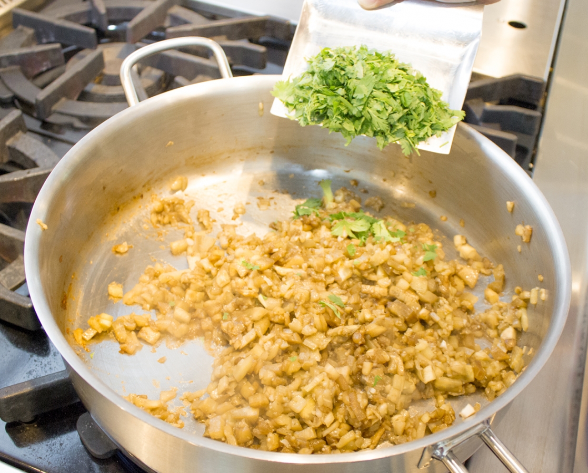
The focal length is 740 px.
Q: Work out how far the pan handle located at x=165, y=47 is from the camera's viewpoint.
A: That's 62.6 cm.
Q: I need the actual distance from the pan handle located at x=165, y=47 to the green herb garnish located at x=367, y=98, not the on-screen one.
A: It's about 17.6 cm.
